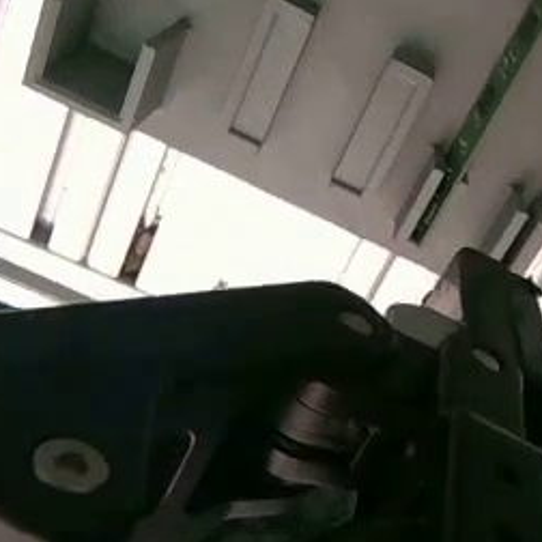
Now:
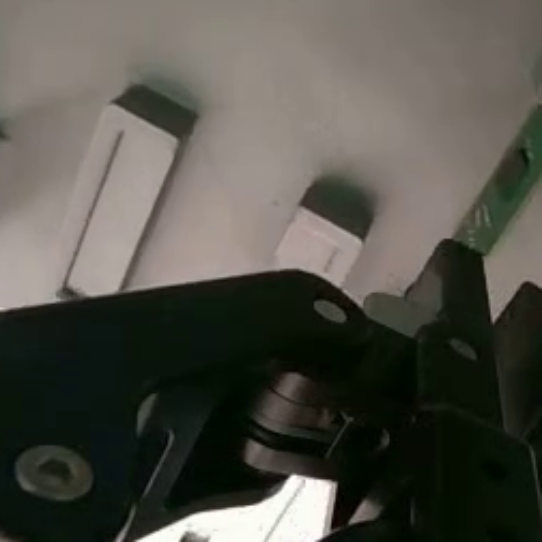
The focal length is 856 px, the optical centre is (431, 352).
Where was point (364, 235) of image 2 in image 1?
[433, 76]
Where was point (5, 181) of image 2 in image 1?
[190, 57]
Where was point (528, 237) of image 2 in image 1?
[536, 76]
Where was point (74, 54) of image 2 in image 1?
out of view
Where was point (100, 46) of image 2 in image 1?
out of view
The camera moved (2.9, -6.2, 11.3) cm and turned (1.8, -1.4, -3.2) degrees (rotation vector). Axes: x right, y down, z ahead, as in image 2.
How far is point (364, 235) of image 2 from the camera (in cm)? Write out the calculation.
Match in image 1: (433, 76)
Lens distortion: small
Corrected for the turn = (433, 76) rotated by (-1.8, 1.4, 3.2) degrees = (468, 106)
Disparity in y = 106 - 235 = -129 px
Pixels from centre = 106 - 352 = -246 px
Depth = (focal length · move down - pixels from centre · move ahead) / disparity = (856 · (-6.2) - (-246) · 11.3) / (-129) = (-5307.2 - (-2779.8)) / (-129) = -2527.4 / (-129) = 19.6 cm
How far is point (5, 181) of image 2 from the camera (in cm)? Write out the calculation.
Match in image 1: (190, 57)
Lens distortion: small
Corrected for the turn = (190, 57) rotated by (-1.8, 1.4, 3.2) degrees = (231, 76)
Disparity in x = 231 - 5 = 226 px
Pixels from centre = 231 - 431 = -200 px
Depth = (focal length · move right - pixels from centre · move ahead) / disparity = (856 · 2.9 - (-200) · 11.3) / 226 = (2482.4 - (-2260)) / 226 = 4742.4 / 226 = 21.0 cm
